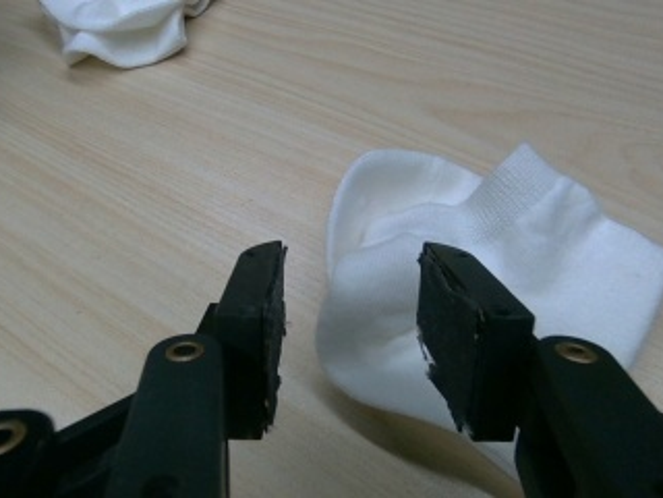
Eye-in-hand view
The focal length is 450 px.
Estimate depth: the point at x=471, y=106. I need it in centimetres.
I'd say 19.6 cm.
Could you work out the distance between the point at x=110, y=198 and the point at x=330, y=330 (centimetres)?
~11.0 cm
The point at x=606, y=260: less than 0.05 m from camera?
No
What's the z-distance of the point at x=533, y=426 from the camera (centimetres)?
I'd estimate 6.9 cm.
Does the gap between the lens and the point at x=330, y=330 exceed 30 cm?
No
